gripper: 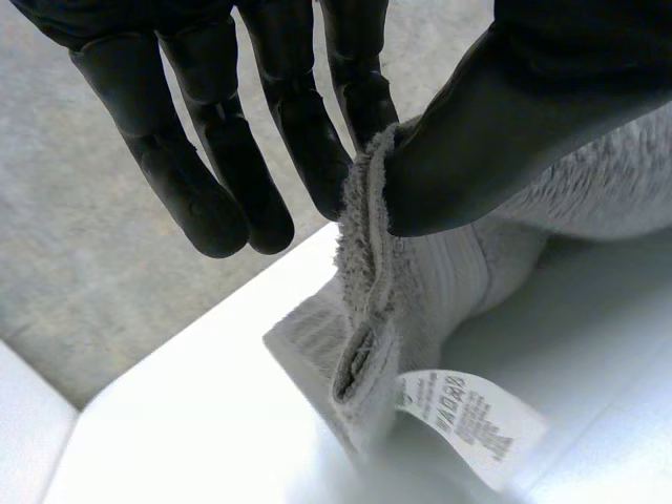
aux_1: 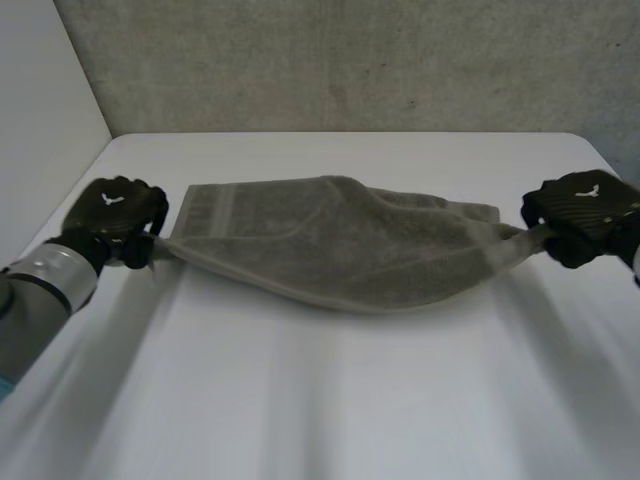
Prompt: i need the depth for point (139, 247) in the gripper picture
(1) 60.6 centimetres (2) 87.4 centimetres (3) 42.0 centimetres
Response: (1) 60.6 centimetres

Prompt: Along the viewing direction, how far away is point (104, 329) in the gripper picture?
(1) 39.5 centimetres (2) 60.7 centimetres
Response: (2) 60.7 centimetres

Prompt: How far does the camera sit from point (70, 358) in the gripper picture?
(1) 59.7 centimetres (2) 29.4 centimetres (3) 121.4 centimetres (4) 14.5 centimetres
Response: (1) 59.7 centimetres

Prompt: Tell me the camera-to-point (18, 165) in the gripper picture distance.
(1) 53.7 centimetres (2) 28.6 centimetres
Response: (1) 53.7 centimetres

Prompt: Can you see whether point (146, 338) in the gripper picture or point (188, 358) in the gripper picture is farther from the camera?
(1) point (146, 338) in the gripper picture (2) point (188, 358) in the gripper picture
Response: (1) point (146, 338) in the gripper picture

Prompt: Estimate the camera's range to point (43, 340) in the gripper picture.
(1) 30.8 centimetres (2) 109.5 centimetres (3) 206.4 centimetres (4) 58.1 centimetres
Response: (4) 58.1 centimetres

